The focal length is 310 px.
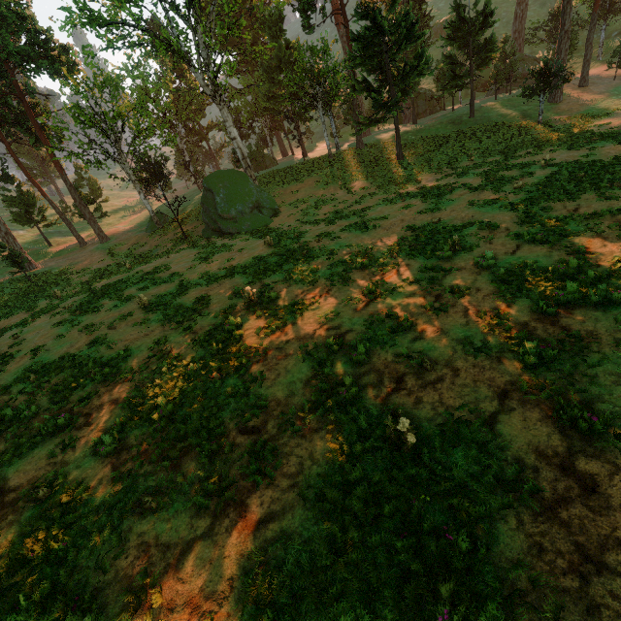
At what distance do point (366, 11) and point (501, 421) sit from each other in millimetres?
31500

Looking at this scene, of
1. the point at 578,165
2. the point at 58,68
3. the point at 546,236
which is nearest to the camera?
the point at 546,236

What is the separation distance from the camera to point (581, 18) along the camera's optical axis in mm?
41719

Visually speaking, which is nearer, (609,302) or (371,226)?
(609,302)

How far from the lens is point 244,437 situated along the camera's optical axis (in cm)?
722

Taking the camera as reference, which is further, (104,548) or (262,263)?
(262,263)

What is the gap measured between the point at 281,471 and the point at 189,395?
13.2 ft

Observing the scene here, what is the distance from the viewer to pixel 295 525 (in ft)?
17.5

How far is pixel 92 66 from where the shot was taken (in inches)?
860

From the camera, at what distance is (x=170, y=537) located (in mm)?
5656

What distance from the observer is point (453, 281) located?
11125 millimetres

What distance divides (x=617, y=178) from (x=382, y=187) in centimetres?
1509

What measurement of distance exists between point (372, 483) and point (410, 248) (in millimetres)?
11976

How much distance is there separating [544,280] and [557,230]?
4.36 metres

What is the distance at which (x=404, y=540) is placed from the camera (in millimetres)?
4633

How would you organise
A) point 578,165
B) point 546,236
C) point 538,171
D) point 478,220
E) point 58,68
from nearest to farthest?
point 546,236, point 478,220, point 578,165, point 538,171, point 58,68

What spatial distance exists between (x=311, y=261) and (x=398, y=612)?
13728 millimetres

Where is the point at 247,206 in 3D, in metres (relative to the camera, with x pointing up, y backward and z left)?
(9.14, -27.22, 5.49)

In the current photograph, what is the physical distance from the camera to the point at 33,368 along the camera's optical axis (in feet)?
42.3

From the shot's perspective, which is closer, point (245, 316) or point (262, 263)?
point (245, 316)

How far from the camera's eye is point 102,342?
13.5 meters

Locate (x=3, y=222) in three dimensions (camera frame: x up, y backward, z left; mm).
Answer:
(8595, -30391, 30058)

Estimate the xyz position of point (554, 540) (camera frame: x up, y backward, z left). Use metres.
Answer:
(-3.09, -4.17, -3.28)
